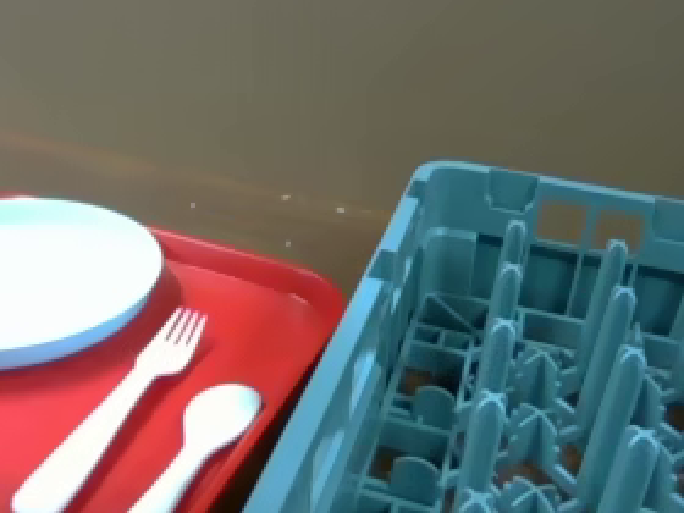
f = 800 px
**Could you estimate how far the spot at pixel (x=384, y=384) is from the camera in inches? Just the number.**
15.3

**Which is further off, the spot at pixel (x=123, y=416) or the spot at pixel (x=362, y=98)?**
spot at pixel (x=362, y=98)

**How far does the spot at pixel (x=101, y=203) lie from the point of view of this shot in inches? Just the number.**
24.1

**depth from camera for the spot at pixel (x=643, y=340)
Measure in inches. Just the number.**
18.0

